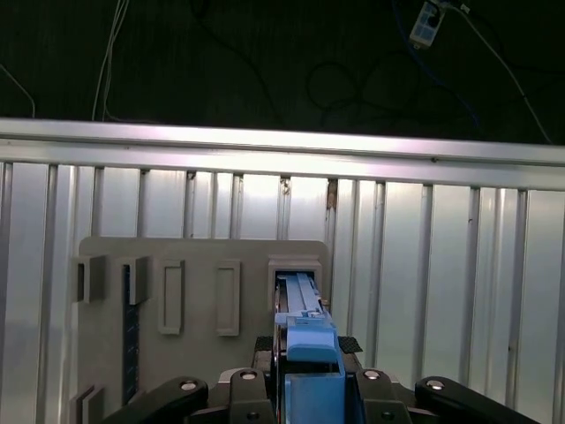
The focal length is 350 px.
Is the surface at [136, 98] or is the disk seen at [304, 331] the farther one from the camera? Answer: surface at [136, 98]
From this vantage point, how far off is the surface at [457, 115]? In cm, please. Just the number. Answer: 112.0
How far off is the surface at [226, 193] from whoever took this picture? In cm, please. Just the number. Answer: 29.6
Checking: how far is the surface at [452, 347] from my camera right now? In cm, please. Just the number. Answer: 29.3
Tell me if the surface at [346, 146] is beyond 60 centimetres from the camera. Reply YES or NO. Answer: NO
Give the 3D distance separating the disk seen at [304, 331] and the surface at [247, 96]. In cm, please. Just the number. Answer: 109.6
